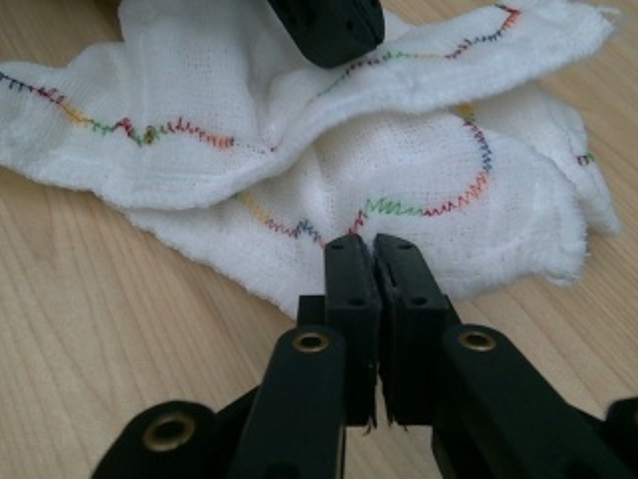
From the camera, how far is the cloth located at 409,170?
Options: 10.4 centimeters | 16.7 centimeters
10.4 centimeters
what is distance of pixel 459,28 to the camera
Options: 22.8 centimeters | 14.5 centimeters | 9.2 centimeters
14.5 centimeters
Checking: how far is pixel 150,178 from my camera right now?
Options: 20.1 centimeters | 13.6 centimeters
13.6 centimeters
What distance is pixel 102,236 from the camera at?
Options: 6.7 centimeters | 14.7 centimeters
14.7 centimeters
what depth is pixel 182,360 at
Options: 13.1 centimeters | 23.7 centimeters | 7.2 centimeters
13.1 centimeters
